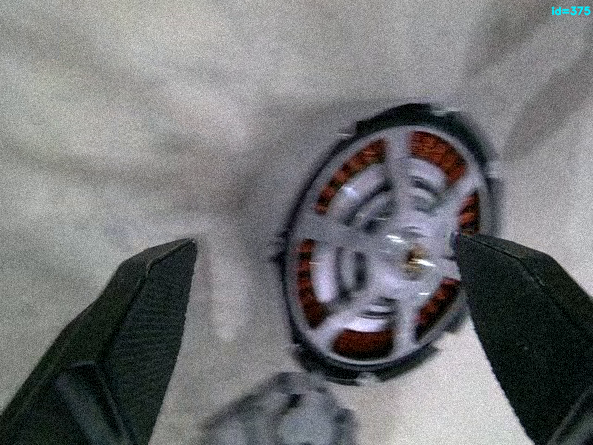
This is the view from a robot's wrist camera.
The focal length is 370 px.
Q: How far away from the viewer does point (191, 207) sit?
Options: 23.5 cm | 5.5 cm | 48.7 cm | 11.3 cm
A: 11.3 cm
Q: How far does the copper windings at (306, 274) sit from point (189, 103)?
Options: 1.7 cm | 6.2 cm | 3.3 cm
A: 6.2 cm
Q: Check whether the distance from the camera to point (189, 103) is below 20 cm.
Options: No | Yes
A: Yes
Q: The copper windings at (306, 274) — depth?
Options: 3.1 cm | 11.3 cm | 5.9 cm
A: 11.3 cm
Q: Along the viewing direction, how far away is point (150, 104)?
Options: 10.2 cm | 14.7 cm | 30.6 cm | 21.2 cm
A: 10.2 cm
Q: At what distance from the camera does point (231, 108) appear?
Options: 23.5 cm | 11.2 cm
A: 11.2 cm
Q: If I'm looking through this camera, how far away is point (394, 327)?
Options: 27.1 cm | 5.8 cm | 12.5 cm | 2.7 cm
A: 12.5 cm
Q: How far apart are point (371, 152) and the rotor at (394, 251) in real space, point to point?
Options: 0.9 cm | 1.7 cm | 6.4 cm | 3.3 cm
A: 3.3 cm
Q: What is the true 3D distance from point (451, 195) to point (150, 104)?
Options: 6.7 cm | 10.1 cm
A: 10.1 cm
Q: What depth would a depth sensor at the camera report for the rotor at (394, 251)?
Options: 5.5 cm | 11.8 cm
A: 11.8 cm
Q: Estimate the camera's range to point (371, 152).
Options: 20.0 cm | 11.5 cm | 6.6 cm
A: 11.5 cm
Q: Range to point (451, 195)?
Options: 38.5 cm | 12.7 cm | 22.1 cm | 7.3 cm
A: 12.7 cm
